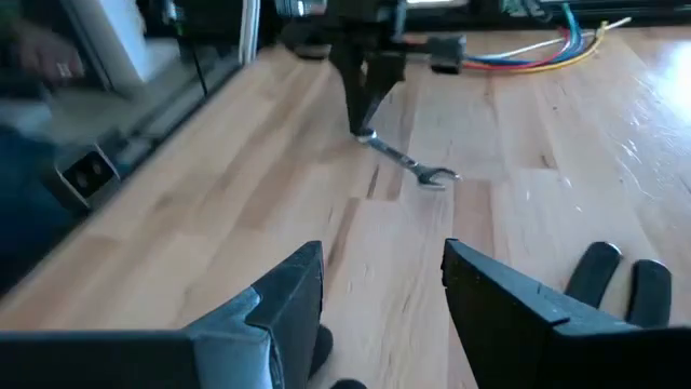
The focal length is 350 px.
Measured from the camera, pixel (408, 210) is 11 in away.
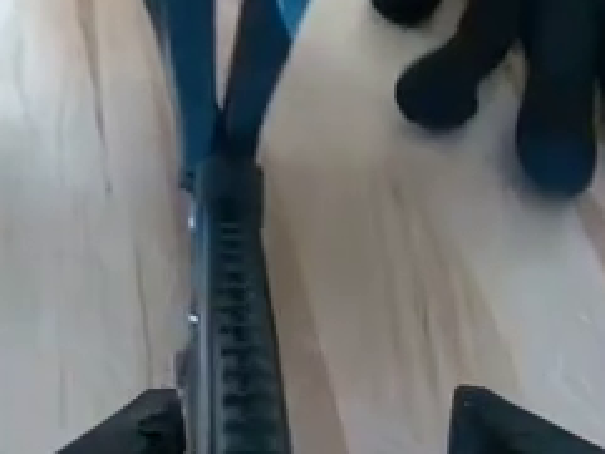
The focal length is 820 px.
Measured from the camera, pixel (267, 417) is 4 in away.
